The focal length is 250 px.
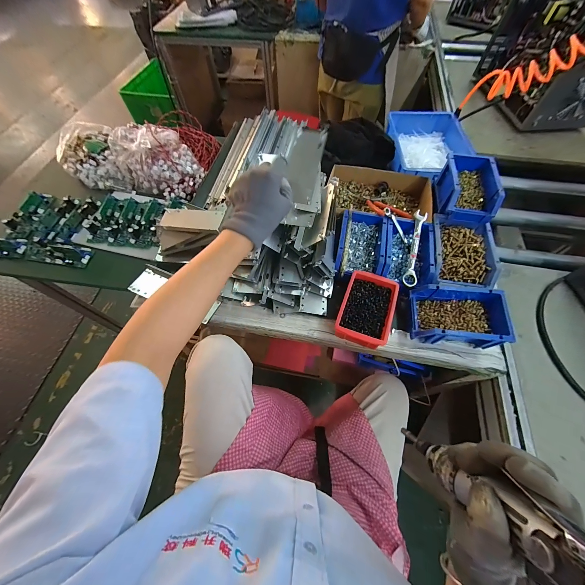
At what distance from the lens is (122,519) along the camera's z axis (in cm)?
17.5

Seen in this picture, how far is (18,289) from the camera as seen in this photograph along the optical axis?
4.667 feet

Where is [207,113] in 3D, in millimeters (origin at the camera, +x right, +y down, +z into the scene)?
(-650, -1378, 1900)

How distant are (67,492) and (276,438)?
402 mm

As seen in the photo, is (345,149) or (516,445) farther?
(345,149)

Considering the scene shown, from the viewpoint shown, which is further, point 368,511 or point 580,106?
point 580,106

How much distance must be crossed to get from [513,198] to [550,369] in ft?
5.580

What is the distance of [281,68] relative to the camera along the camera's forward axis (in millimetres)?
1385

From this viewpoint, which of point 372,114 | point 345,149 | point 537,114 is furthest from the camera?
point 372,114

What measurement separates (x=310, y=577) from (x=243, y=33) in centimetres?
209.2

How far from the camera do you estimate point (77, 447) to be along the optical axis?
0.189 metres

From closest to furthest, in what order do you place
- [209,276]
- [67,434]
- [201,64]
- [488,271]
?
[67,434] < [209,276] < [488,271] < [201,64]

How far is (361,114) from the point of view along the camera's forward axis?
1243 mm

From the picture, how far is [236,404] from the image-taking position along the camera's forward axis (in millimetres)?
459

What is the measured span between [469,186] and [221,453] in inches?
30.64

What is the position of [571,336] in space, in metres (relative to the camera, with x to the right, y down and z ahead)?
(0.593, 0.094, 0.526)

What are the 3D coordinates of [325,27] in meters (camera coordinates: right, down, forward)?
(0.142, -1.144, 1.068)

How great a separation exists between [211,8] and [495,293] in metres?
2.122

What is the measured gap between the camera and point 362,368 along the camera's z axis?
837mm

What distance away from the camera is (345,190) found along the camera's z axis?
2.284ft

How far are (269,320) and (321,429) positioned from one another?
1.028 feet

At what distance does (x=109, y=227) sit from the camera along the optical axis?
27.84 inches

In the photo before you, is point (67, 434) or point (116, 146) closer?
point (67, 434)
